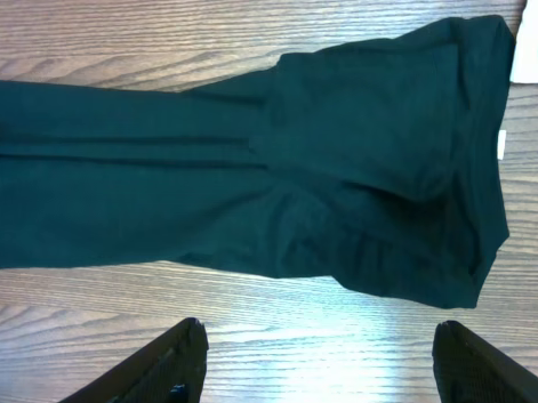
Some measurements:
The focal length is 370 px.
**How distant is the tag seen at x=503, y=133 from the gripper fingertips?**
0.306m.

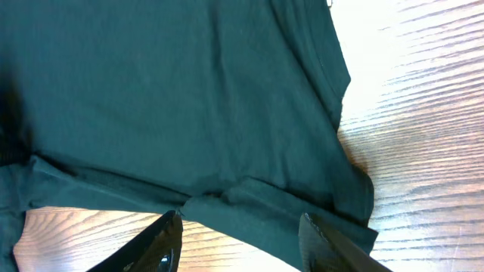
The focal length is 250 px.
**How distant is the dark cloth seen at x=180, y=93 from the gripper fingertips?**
0.218m.

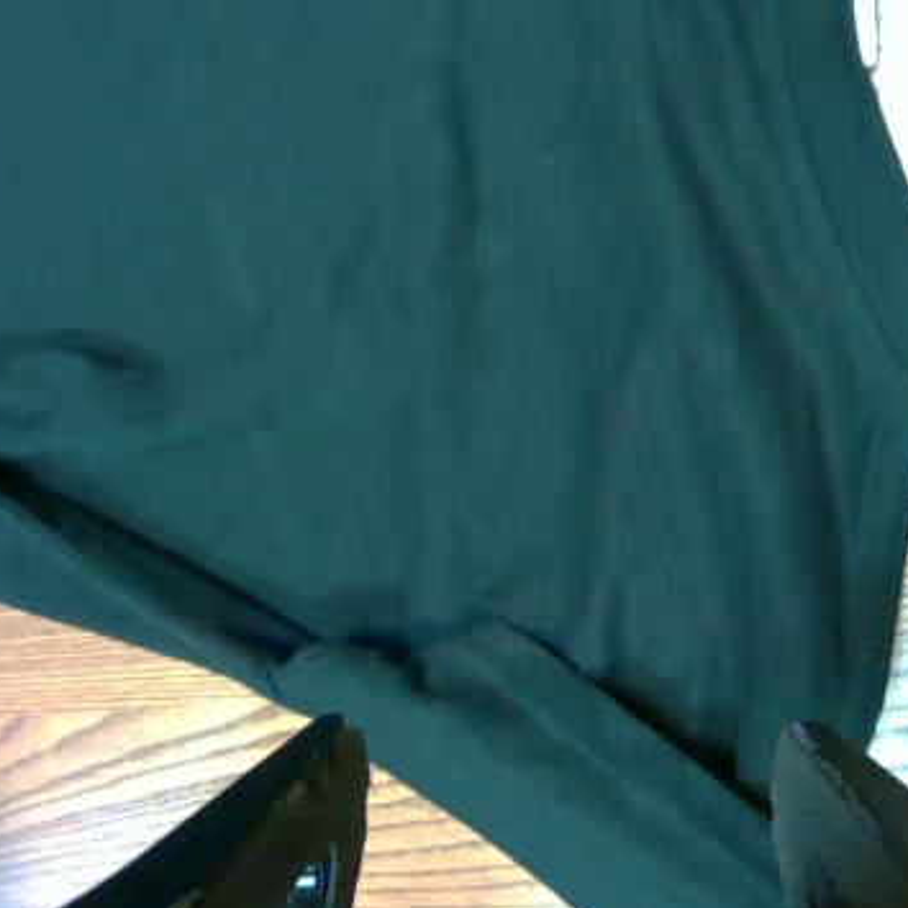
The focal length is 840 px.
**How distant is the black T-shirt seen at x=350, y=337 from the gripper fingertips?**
0.226m.

